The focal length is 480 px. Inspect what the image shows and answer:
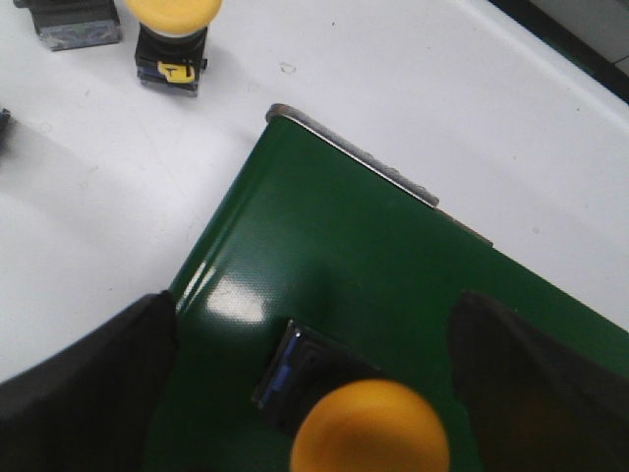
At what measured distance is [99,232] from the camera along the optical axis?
23.7 centimetres

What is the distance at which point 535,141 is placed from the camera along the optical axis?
1.015 ft

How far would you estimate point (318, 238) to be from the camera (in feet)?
0.64

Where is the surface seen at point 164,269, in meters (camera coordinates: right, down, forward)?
(-0.076, 0.028, 0.242)

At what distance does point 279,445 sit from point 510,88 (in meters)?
0.25

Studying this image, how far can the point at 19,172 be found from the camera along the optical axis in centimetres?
23.0

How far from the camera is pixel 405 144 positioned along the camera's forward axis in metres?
0.29

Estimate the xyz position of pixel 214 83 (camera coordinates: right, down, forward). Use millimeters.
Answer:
(-54, -71, 261)

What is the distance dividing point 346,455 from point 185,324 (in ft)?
0.27

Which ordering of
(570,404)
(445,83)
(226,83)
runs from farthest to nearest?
(445,83) > (226,83) > (570,404)

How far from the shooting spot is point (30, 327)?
0.736 ft

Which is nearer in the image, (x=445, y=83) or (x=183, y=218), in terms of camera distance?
(x=183, y=218)

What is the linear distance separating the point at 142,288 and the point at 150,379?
0.14m

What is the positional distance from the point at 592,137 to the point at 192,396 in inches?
11.61

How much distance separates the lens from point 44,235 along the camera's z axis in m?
0.23

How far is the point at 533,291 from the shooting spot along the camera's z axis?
0.707ft

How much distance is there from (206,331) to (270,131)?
0.08 meters

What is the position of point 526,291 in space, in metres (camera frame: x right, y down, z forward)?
(0.093, 0.034, 0.215)

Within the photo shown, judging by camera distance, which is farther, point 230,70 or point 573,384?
point 230,70

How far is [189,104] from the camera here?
0.26m

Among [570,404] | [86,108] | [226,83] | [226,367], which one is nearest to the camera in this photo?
[570,404]

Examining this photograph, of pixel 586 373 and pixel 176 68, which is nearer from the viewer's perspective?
pixel 586 373

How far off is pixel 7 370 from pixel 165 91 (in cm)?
15.1
